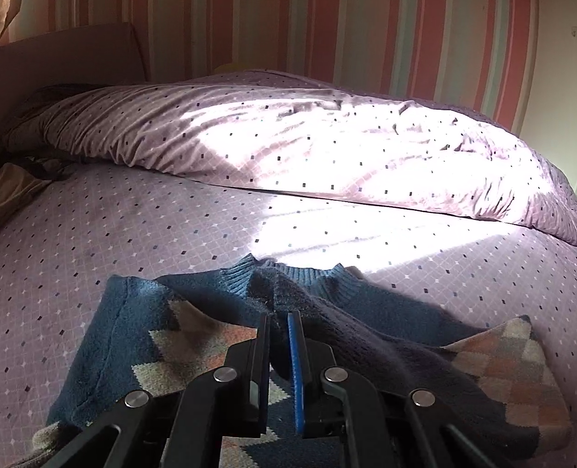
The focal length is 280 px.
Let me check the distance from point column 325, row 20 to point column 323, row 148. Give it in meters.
about 1.04 m
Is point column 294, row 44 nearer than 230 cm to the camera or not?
yep
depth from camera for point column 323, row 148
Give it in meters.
about 0.53 m
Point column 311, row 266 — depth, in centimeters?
about 40 cm
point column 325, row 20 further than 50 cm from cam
yep
